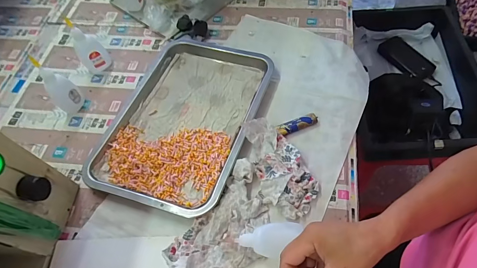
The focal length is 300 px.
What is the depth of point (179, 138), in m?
0.48
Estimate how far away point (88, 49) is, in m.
0.51
